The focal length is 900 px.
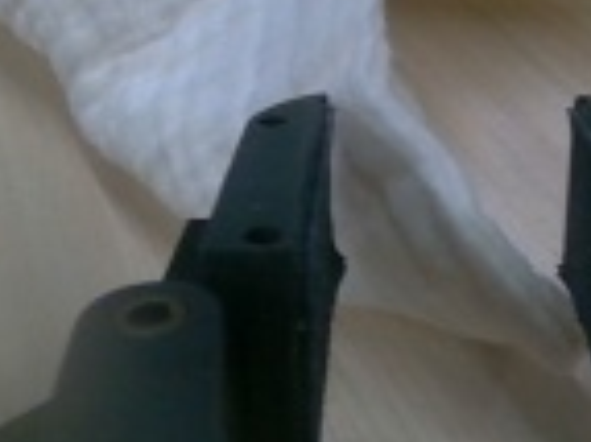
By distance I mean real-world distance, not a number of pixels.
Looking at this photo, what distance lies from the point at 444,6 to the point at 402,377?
73 millimetres

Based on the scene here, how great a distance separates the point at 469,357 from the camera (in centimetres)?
12.1

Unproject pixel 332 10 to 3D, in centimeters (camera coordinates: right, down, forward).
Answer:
(0.6, -3.3, 13.7)

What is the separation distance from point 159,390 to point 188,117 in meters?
0.092

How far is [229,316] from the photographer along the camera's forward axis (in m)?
0.074

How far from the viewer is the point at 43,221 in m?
0.165

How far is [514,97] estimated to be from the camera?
5.88 inches

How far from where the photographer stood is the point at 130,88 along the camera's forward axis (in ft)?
0.536

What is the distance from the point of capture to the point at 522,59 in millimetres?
153

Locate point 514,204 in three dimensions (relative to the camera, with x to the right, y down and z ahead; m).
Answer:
(0.034, -0.003, 0.139)

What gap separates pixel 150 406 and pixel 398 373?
2.85 inches

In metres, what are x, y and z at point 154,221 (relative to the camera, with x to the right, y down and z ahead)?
(-0.023, 0.000, 0.155)

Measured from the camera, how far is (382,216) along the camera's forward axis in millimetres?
110

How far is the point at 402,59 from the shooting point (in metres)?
0.161

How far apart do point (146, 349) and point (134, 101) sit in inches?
3.97

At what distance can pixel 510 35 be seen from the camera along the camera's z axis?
15.7 centimetres
